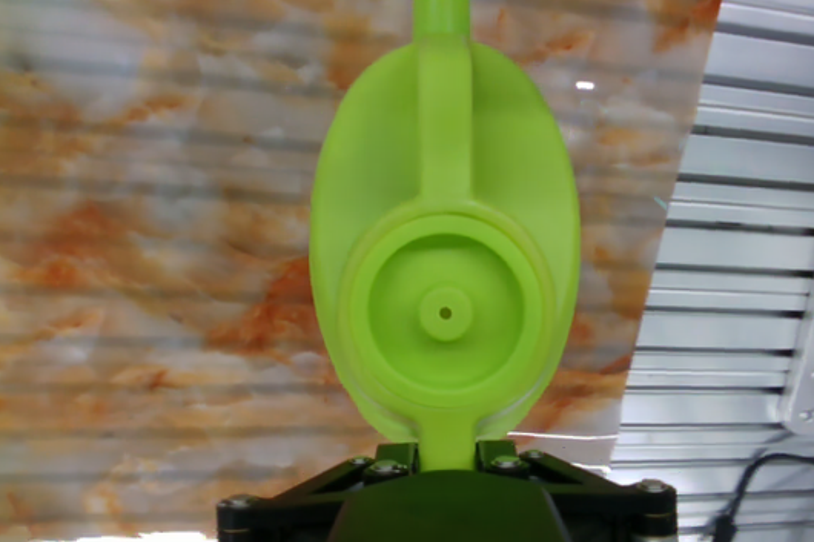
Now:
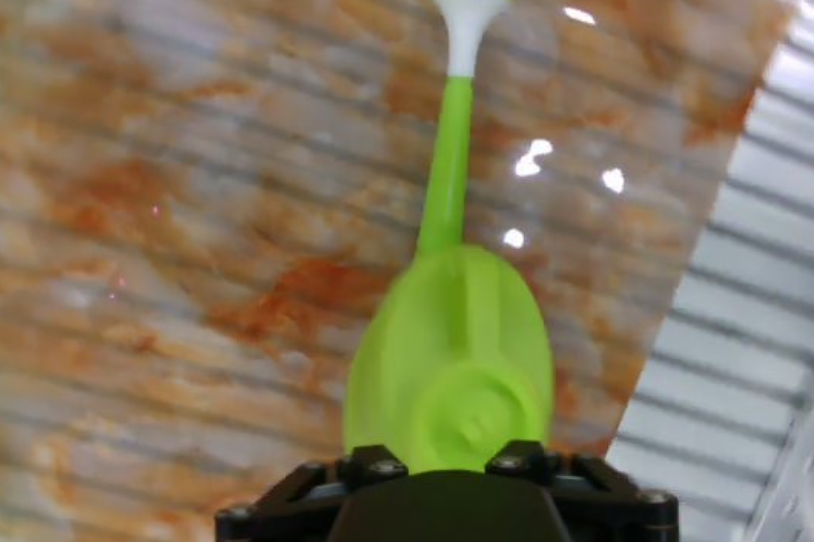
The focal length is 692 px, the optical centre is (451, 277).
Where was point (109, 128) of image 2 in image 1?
[51, 178]
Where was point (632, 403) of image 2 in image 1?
[645, 316]
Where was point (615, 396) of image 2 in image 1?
[627, 315]
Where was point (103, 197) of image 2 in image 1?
[67, 249]
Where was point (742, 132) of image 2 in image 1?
[715, 24]
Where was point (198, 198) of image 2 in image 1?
[165, 227]
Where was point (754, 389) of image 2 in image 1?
[763, 276]
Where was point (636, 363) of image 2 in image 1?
[642, 281]
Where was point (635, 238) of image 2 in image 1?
[620, 158]
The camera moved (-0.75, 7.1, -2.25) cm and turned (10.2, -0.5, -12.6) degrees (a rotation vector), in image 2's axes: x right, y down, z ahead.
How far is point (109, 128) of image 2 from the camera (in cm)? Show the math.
Same point in image 1: (51, 178)
Lens distortion: small
Corrected for the turn = (51, 178) rotated by (-10.2, 0.5, 12.6) degrees = (84, 219)
Shift in y = 219 - 128 = 91 px
Pixels from centre = 219 - 277 = -58 px
Depth = (focal length * move down - pixels from centre * move ahead) / shift = (692 * 7.1 - (-58) * (-2.25)) / 91 = (4913.2 - 130.5) / 91 = 4782.7 / 91 = 52.6 cm
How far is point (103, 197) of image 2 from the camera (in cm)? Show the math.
Same point in image 1: (67, 249)
Lens distortion: small
Corrected for the turn = (67, 249) rotated by (-10.2, 0.5, 12.6) degrees = (77, 289)
Shift in y = 289 - 197 = 92 px
Pixels from centre = 289 - 277 = 12 px
Depth = (focal length * move down - pixels from centre * move ahead) / shift = (692 * 7.1 - 12 * (-2.25)) / 92 = (4913.2 - (-27)) / 92 = 4940.2 / 92 = 53.7 cm
